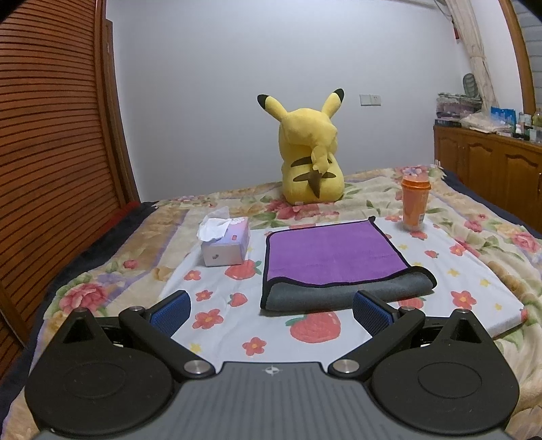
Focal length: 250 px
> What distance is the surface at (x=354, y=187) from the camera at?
About 1.03 metres.
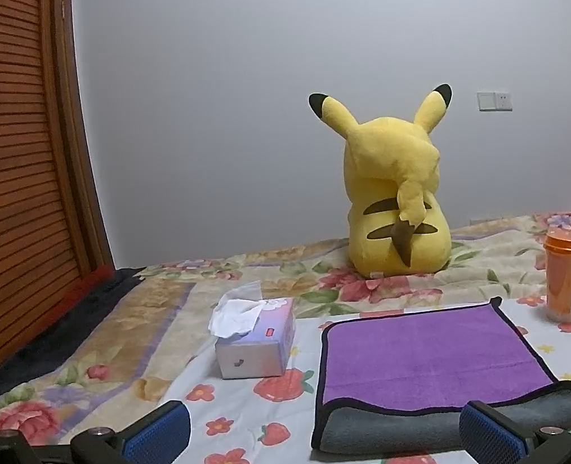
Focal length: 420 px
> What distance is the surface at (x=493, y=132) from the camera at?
About 1.75 metres.
